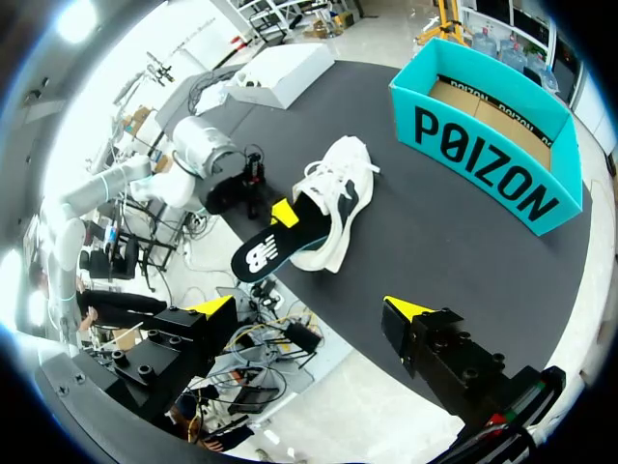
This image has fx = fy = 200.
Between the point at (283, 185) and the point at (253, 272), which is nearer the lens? the point at (253, 272)
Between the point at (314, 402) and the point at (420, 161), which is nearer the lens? the point at (420, 161)
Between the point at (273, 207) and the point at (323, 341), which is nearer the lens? the point at (273, 207)
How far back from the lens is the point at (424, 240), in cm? 33.5 cm
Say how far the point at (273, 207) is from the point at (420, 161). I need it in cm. 31.5 cm
